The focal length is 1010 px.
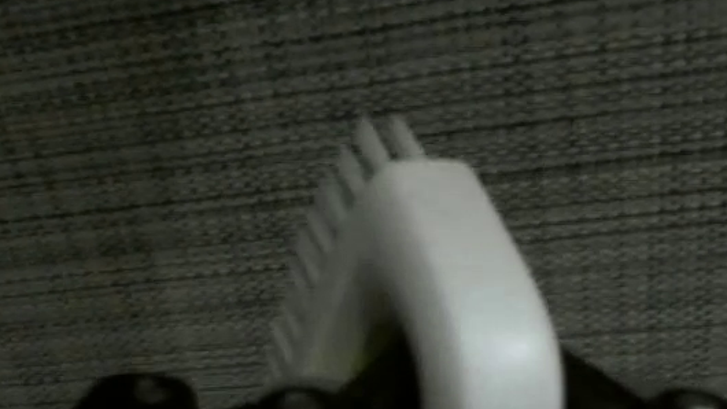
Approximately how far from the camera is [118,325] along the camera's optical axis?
0.838ft

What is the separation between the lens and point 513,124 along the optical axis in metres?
0.226

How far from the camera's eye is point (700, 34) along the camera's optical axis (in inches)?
8.50

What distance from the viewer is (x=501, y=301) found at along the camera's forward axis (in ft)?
0.502

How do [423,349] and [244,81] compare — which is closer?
[423,349]

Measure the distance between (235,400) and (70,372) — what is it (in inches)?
1.78

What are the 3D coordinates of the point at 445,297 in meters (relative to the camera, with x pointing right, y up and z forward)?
(0.012, -0.014, 0.152)

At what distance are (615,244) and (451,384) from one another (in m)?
0.105

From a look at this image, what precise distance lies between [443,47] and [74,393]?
137 millimetres

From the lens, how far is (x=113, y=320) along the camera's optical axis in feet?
0.835

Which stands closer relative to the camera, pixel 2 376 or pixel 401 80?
pixel 401 80

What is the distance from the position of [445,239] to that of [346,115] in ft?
0.238

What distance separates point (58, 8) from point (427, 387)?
0.389 feet

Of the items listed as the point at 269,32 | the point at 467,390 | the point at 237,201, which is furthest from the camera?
the point at 237,201

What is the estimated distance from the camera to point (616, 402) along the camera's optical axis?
15.0cm

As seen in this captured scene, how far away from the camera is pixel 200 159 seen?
0.230 metres

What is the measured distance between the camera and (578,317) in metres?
0.251

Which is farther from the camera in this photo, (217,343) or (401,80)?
(217,343)

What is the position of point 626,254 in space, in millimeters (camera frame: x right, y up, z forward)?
(61, -12, 242)

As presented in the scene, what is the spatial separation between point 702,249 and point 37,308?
6.44 inches

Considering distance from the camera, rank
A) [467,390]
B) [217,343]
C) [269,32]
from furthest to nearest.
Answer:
1. [217,343]
2. [269,32]
3. [467,390]

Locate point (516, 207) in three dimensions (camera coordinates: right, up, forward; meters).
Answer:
(0.035, -0.001, 0.236)

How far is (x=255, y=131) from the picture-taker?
227mm
